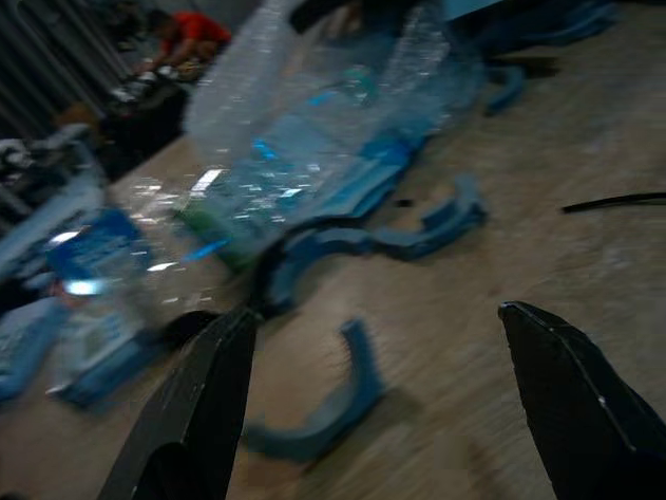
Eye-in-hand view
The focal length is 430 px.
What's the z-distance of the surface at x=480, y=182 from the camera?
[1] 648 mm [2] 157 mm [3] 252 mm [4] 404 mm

3

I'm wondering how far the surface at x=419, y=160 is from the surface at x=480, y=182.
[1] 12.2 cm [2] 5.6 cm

2

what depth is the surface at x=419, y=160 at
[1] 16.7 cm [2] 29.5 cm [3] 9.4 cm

2

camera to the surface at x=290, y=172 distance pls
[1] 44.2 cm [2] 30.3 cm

2

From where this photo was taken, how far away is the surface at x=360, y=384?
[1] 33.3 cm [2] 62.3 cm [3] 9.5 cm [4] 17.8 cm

4

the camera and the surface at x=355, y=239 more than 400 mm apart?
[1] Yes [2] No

2

